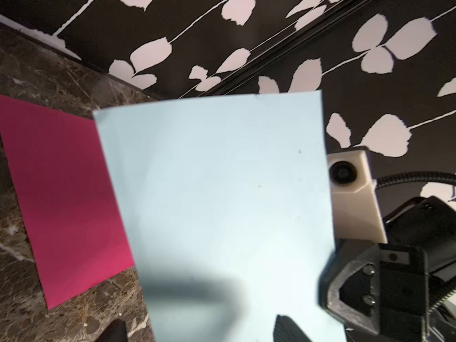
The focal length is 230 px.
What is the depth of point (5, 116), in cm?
23.8
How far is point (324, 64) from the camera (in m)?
0.645
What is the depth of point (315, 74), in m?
0.656
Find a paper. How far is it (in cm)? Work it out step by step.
Position in the image: (69, 208)
Opposite edges: (41, 106), (90, 287)
Size in the image = √((90 − 41)² + (287 − 106)²) = 188 px
Real size ≈ 20.9 cm
Distance from the camera = focal length × real size / size in the image = 230 × 20.9 / 188 = 25.6 cm
